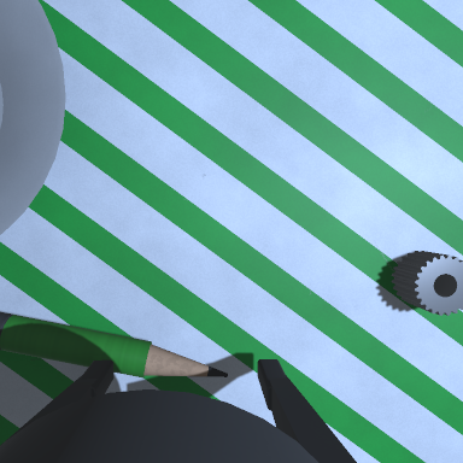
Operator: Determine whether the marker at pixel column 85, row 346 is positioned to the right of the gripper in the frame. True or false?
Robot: false
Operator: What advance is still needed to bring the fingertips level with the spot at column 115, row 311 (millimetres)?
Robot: 16 millimeters
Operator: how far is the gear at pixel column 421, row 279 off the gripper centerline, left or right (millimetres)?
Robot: 101 millimeters to the right
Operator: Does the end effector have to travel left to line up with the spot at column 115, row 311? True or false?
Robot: true
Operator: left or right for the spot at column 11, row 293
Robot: left
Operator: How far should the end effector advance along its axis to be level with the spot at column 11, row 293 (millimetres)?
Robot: 16 millimeters
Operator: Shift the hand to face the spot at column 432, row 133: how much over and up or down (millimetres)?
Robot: 116 millimeters to the right; 106 millimeters up
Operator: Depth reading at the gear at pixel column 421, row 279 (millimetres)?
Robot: 159 millimeters
